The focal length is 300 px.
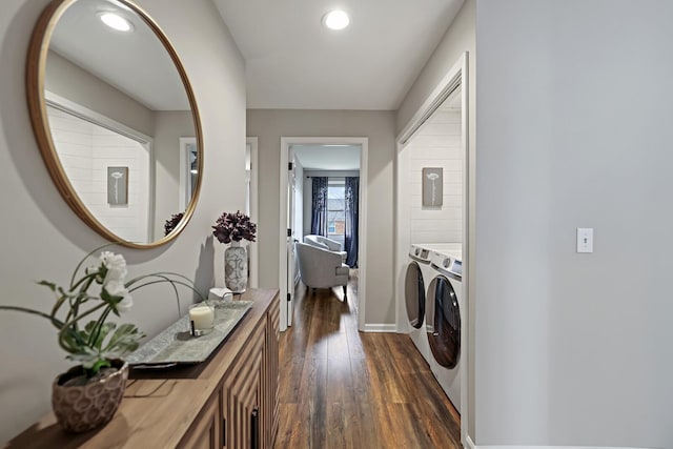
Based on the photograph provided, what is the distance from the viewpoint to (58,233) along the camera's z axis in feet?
2.36

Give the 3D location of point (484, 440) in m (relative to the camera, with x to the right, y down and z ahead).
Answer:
(0.75, 1.10, 1.54)

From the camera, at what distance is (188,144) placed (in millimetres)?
1352

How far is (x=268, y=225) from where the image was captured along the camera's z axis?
11.1 feet

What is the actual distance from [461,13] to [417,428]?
8.02 feet

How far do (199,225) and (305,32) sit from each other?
1.45 metres

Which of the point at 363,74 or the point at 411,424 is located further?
the point at 363,74

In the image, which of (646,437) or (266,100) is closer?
(646,437)

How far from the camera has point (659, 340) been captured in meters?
1.55

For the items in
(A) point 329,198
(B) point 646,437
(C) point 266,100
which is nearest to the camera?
(B) point 646,437

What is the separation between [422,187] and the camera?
10.8 feet

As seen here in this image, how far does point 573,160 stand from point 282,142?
2.62 m

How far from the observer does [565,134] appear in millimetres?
1562

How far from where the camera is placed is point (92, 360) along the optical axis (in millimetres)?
561

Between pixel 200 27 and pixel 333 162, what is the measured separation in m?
5.17

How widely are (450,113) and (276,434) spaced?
326 cm

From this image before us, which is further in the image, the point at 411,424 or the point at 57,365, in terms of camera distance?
the point at 411,424

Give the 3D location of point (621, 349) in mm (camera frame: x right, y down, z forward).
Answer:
(1470, 644, 1557)

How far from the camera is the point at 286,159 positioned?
3.38 m

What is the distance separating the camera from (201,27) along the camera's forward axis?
154 centimetres

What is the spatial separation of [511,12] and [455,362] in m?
1.99

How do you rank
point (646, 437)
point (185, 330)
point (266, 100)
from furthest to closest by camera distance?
1. point (266, 100)
2. point (646, 437)
3. point (185, 330)

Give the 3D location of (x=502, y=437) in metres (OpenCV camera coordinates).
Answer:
(0.84, 1.09, 1.54)
